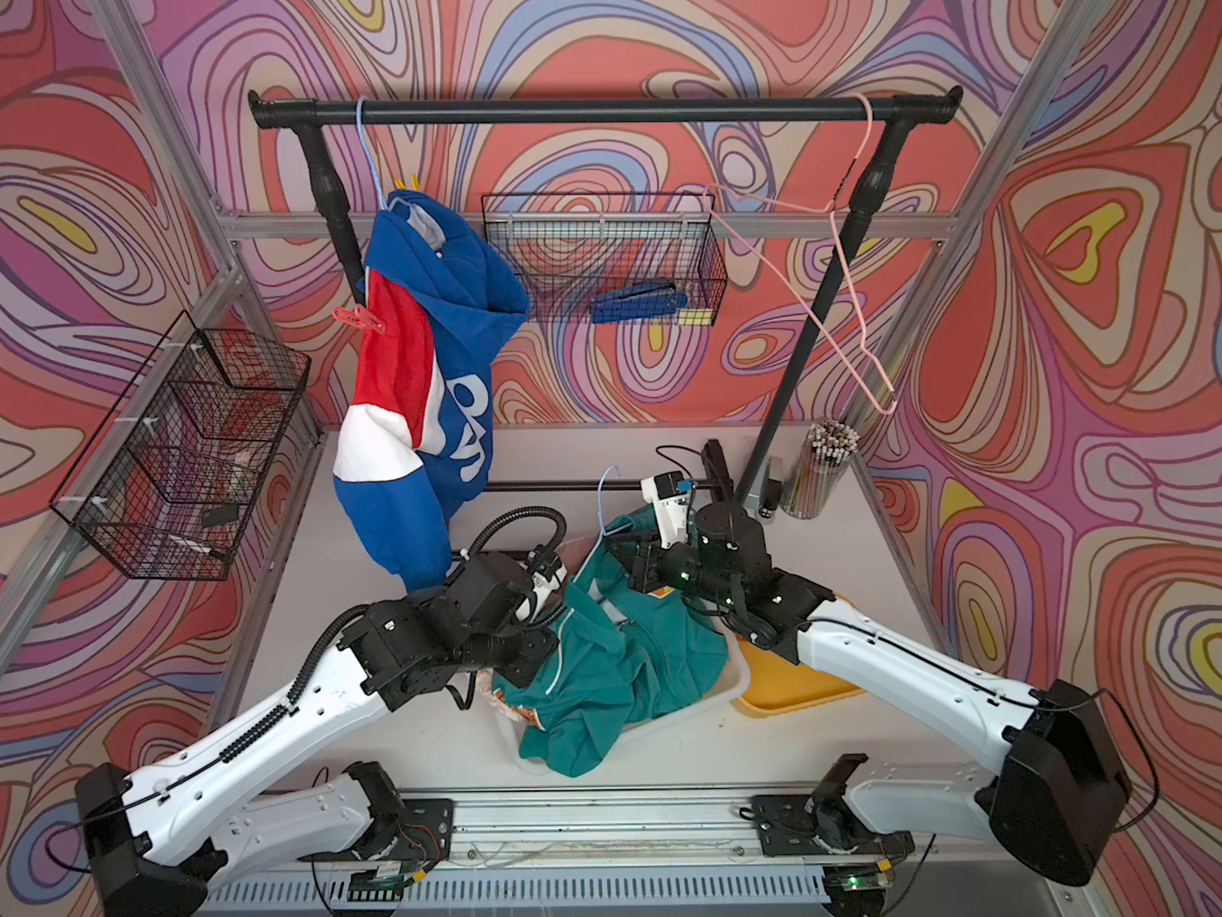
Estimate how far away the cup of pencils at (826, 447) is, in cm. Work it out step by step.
Endpoints: (813, 473), (840, 421)
Actual size ≈ 10.1 cm
Apparent size = √((840 − 813)² + (473 − 421)²) = 59 px
Focal length ≈ 560 px
Distance = focal length × actual size ÷ apparent size = 560 × 10.1 ÷ 59 = 95.9 cm
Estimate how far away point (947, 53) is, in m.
0.76
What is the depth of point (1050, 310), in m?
0.76
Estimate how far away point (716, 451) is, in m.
1.15
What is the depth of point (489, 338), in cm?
66.4
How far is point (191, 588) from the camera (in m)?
0.87
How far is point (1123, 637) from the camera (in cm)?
66.4
